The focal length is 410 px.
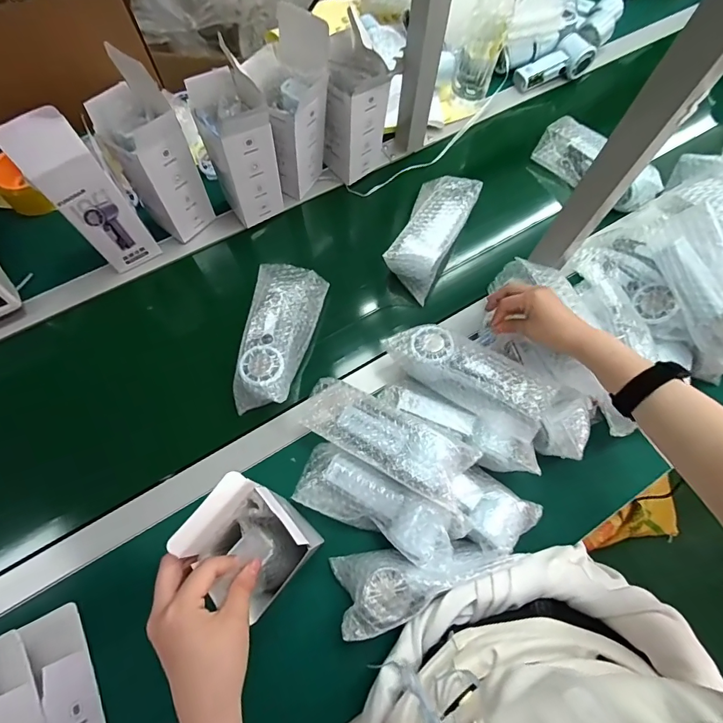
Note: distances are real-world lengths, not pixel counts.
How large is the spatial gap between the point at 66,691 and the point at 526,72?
113.3 centimetres

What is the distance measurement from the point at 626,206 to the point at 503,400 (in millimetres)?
471

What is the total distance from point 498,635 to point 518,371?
10.57 inches

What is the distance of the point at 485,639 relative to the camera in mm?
365

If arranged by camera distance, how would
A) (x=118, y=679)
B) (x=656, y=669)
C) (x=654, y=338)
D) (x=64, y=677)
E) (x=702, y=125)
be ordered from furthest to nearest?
1. (x=702, y=125)
2. (x=654, y=338)
3. (x=118, y=679)
4. (x=64, y=677)
5. (x=656, y=669)

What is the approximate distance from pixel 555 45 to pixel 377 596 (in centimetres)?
99.5

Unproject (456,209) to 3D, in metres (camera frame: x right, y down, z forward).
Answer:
(0.148, -0.236, 0.643)

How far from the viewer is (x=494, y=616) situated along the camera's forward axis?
0.434 m

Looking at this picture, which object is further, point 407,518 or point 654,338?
point 654,338

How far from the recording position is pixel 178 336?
2.844ft

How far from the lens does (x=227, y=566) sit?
32.0 centimetres

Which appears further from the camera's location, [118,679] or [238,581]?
[118,679]

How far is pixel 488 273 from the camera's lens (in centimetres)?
62.1

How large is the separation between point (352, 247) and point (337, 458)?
49.5 cm

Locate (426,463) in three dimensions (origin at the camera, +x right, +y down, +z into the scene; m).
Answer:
(0.071, 0.112, 0.455)

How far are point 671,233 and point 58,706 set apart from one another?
0.846 meters

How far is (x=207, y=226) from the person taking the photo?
2.202 feet

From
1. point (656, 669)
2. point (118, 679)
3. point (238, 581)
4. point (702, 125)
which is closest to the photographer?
point (238, 581)

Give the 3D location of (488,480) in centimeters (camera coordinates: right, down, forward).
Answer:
(16.2, 15.1, 52.7)

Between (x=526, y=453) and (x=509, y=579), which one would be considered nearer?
(x=509, y=579)

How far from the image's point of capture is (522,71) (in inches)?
31.03

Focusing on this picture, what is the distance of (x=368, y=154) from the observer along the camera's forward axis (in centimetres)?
69.0

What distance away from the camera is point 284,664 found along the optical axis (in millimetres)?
457
